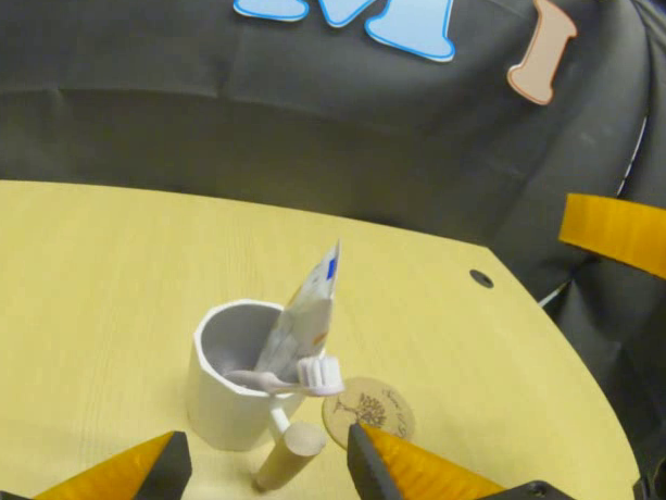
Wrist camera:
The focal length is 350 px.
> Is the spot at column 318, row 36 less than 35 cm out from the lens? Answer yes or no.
no
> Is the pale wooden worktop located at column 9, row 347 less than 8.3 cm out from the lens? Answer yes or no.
no
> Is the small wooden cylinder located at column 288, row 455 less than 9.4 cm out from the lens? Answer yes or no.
no
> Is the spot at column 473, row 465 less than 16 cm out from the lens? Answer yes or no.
no
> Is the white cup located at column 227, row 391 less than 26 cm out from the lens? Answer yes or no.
yes
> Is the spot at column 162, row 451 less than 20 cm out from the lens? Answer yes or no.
yes
